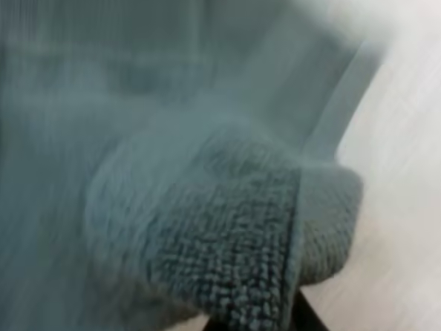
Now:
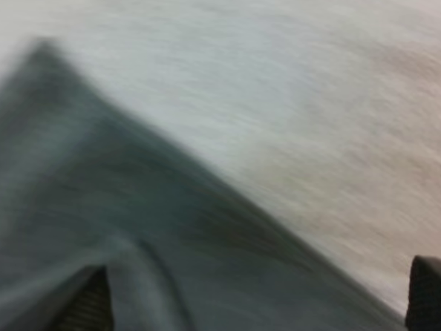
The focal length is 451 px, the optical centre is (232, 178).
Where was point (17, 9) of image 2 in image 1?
out of view
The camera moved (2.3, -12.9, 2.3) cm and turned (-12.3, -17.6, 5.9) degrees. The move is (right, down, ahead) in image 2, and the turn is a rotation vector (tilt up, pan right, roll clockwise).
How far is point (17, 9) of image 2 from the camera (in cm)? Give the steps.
In image 1: out of view, so can't triangulate
Depth by eye ≈ 28.5 cm
